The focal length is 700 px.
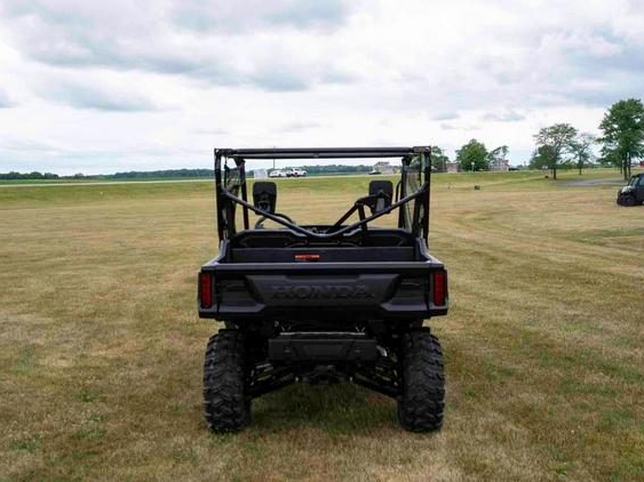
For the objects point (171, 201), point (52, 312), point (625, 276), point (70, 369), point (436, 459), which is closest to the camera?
point (436, 459)

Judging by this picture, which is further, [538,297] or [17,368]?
[538,297]

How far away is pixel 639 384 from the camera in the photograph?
6.14m

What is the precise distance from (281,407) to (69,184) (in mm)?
67253

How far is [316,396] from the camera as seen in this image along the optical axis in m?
5.85

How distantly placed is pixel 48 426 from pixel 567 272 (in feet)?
33.6

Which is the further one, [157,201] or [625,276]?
[157,201]

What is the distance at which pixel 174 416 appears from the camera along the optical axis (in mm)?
5409

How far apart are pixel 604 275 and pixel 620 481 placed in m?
8.95

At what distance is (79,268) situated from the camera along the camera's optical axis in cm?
1447

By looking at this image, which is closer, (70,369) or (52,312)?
(70,369)

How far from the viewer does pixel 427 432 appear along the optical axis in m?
4.95

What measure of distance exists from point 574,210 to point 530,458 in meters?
28.5

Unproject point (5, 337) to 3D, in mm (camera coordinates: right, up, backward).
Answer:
(-3784, -1154, -8265)

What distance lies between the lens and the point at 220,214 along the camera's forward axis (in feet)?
18.9

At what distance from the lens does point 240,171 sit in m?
6.44

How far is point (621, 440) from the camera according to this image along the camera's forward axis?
4.83 m

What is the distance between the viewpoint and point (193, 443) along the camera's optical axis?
4788 mm

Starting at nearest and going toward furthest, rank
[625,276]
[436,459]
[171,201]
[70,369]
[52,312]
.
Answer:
[436,459] < [70,369] < [52,312] < [625,276] < [171,201]

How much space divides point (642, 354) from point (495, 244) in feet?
36.1

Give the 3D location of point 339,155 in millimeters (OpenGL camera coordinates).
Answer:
(149, 743, -6073)

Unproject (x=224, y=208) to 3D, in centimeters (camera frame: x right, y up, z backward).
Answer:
(-81, 27, -577)

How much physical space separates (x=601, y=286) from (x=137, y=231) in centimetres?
1647
